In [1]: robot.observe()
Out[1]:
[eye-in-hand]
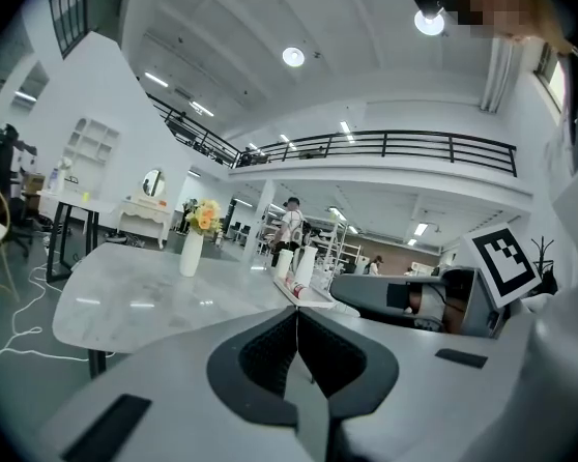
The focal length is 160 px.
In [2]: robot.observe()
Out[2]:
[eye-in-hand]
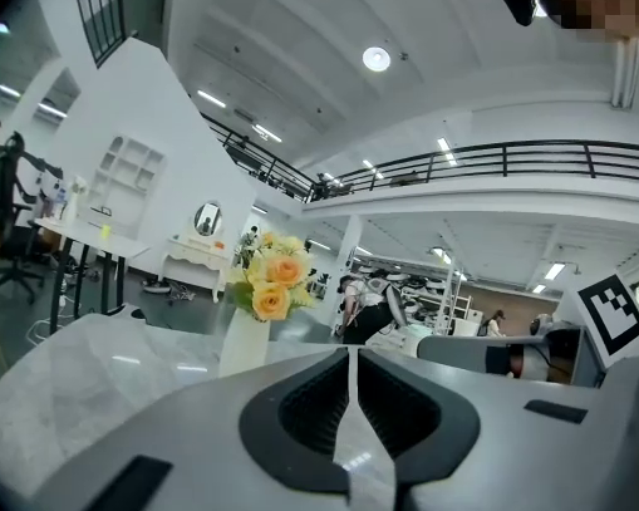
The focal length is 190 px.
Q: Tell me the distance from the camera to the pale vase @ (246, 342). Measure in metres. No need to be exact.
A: approximately 0.3 m
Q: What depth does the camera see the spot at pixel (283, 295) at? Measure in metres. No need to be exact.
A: approximately 0.2 m
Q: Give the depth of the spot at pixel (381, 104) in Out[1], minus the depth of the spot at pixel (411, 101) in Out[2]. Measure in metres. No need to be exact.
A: -0.7 m
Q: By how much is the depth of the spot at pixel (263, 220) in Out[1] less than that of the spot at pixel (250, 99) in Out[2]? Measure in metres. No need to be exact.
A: 1.7 m
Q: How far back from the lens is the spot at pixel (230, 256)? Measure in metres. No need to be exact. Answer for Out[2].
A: approximately 3.5 m
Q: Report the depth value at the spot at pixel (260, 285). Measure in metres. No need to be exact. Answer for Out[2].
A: approximately 0.2 m
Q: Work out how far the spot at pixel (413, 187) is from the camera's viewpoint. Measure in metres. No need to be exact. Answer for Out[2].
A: approximately 2.9 m
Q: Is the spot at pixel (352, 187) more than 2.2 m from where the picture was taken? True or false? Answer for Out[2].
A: true
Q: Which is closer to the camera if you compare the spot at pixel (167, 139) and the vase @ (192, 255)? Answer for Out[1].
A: the vase @ (192, 255)
